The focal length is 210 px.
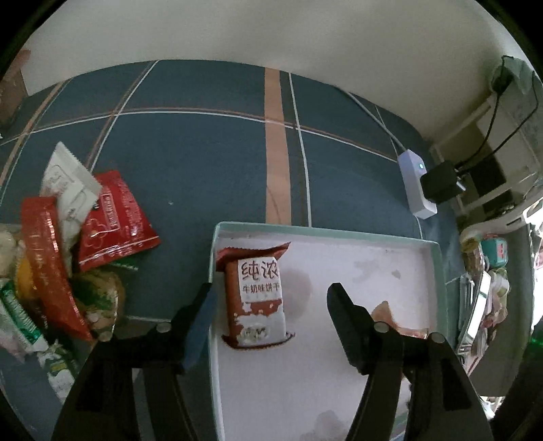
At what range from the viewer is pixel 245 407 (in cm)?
13.6

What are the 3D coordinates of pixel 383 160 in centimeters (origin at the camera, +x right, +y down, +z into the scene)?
(19.3, -12.1, 29.8)

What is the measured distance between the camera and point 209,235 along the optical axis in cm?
18.1

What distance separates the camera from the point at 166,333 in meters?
0.07

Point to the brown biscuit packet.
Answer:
(256,299)

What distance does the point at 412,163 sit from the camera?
28.8cm

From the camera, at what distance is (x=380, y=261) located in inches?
8.81

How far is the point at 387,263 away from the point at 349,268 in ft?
0.21

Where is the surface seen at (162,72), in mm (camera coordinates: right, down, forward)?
(-176, -266, 231)

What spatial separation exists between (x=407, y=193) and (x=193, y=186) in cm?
32.6

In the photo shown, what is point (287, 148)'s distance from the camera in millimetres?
239

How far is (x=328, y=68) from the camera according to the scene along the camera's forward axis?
29.2cm

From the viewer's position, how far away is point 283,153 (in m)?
0.23

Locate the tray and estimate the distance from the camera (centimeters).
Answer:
(322,232), 19.9 centimeters

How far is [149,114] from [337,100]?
1.053 ft

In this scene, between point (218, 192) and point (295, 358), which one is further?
point (218, 192)

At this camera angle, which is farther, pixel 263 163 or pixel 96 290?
pixel 263 163

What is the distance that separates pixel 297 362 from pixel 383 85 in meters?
0.51

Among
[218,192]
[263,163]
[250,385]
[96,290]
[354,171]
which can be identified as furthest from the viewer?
[354,171]
